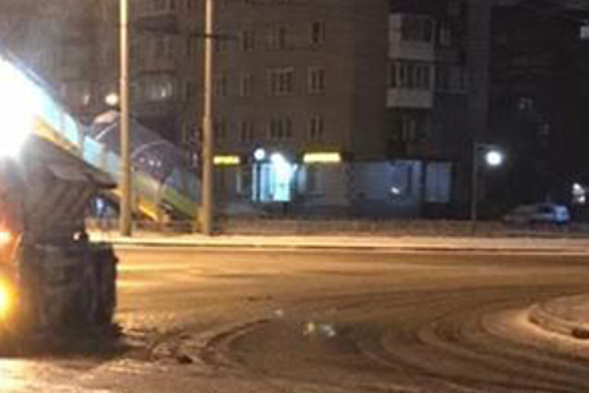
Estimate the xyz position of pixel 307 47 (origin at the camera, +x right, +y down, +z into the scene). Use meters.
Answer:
(0.76, -8.71, 78.46)

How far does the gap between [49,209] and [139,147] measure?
3761 centimetres

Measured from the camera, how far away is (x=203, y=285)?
79.1ft

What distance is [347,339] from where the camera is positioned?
15.8 metres

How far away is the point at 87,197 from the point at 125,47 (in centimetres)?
2551

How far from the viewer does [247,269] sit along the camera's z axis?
1154 inches

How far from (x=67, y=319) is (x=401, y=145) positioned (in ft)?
205

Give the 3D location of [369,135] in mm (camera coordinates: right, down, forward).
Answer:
(4222, -3487, 77025)

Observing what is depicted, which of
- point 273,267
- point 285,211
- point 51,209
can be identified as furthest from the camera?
point 285,211

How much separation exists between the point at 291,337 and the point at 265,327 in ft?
3.80

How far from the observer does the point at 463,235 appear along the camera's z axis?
52714 millimetres

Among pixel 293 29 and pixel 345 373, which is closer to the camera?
pixel 345 373

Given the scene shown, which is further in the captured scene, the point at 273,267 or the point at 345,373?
the point at 273,267

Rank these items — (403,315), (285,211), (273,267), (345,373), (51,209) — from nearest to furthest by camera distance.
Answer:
(345,373) → (51,209) → (403,315) → (273,267) → (285,211)

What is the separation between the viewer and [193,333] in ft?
53.1

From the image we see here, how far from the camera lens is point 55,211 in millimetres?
16066

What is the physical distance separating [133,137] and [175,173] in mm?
2284

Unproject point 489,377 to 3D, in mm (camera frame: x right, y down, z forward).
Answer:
(1776, 1658, 12747)

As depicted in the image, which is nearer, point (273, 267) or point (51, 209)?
point (51, 209)

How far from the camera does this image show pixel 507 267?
31684mm

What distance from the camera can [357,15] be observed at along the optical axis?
3016 inches

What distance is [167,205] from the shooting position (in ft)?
175

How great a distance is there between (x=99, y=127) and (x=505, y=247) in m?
20.4
